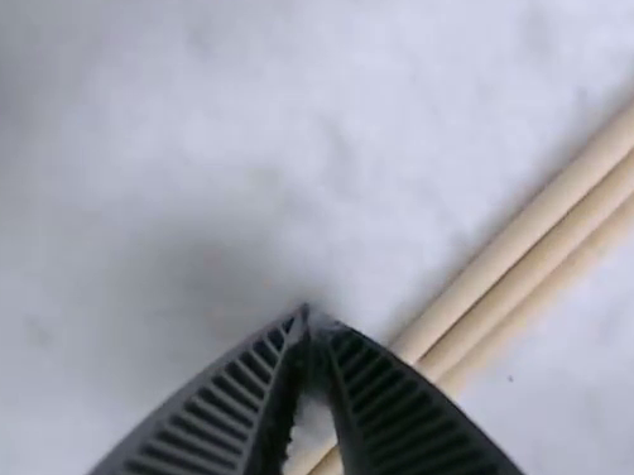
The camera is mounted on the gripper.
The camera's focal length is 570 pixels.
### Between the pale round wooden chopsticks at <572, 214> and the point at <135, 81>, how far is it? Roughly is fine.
That's roughly 8 cm.

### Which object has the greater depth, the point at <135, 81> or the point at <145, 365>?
the point at <145, 365>

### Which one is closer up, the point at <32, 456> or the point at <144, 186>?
I'd say the point at <144, 186>.

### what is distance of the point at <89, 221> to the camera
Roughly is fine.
Approximately 11 cm.

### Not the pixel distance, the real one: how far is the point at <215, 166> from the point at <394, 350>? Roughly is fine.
It comes to 5 cm.

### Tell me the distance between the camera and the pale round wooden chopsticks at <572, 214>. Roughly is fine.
That's 11 cm.

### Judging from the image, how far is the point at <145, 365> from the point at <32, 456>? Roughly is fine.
That's roughly 4 cm.

